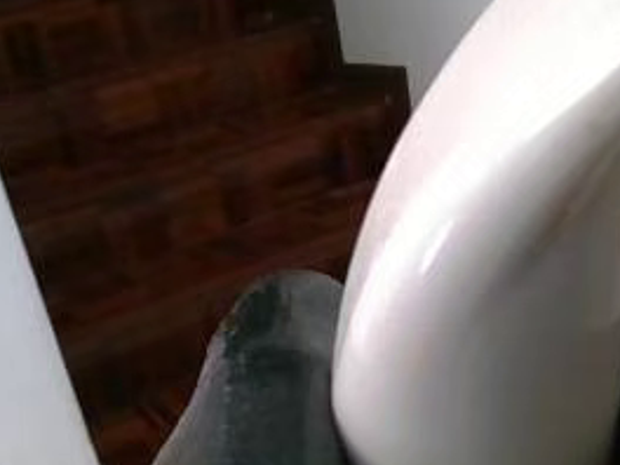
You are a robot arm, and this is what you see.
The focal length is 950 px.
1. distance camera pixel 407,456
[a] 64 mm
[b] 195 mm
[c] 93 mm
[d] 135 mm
a
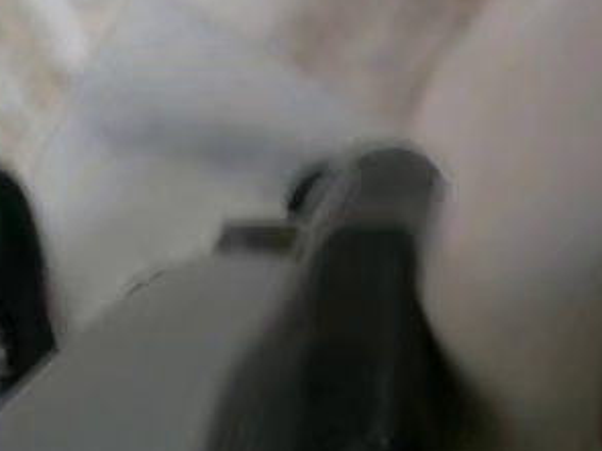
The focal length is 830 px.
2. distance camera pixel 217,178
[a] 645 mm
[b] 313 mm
a
